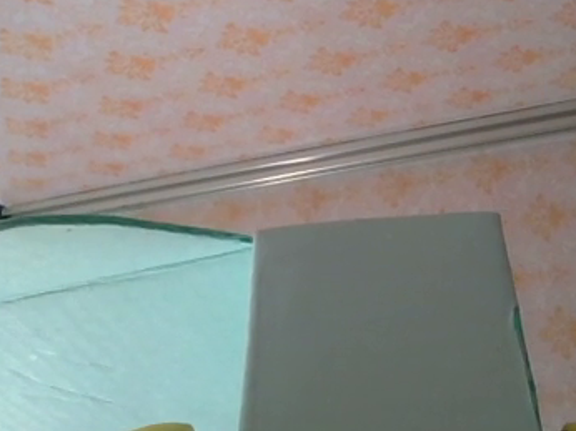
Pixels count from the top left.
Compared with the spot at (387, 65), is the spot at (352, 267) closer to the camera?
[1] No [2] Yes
[2]
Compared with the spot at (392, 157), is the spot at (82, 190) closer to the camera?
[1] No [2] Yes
[1]
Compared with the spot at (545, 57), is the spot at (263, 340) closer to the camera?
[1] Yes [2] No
[1]
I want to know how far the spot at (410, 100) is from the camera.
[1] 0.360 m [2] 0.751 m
[2]
